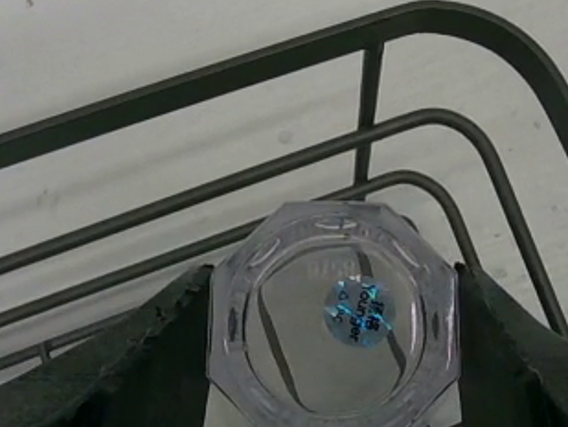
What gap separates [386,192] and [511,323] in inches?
4.71

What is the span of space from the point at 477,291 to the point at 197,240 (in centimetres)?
12.4

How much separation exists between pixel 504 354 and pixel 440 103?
145 mm

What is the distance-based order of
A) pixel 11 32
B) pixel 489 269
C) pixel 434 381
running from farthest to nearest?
pixel 11 32 → pixel 489 269 → pixel 434 381

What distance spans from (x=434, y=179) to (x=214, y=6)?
3.77 inches

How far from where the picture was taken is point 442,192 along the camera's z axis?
8.87 inches

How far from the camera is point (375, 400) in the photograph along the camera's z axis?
0.424ft

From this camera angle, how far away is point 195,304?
0.440ft

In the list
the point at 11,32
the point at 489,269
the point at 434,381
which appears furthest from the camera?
the point at 11,32

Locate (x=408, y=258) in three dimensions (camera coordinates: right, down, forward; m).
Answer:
(0.023, 0.008, 0.132)

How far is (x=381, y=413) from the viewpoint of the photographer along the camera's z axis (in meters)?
0.128

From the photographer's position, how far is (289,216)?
13.6cm

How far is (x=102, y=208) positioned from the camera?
23.7 cm

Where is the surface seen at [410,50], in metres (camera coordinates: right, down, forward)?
(0.044, -0.056, 0.241)

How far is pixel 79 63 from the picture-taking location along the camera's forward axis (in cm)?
24.8

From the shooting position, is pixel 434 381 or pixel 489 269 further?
pixel 489 269

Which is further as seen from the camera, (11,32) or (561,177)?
(11,32)

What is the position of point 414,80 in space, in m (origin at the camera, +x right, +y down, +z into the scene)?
(0.044, -0.045, 0.239)

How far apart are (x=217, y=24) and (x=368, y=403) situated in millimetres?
158

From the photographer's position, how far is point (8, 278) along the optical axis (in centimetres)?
23.4

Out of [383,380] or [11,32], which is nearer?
[383,380]

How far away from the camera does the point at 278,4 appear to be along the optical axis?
0.811 ft

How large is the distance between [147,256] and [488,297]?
13.6cm
